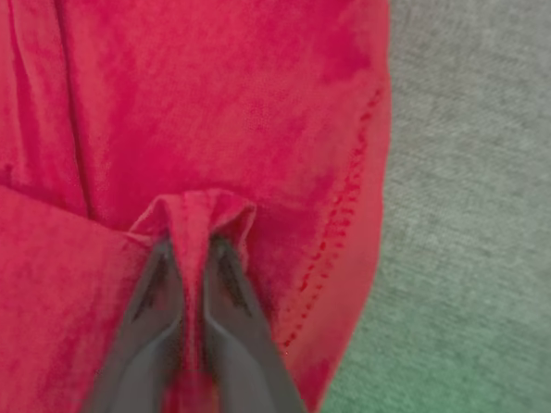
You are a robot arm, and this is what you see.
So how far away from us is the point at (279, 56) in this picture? approx. 0.103 meters
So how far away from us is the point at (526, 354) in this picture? approx. 0.103 meters
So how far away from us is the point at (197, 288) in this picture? approx. 0.087 meters
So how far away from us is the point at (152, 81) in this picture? approx. 0.101 meters
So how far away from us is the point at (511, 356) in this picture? approx. 0.102 meters
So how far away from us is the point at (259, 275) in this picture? approx. 0.097 meters
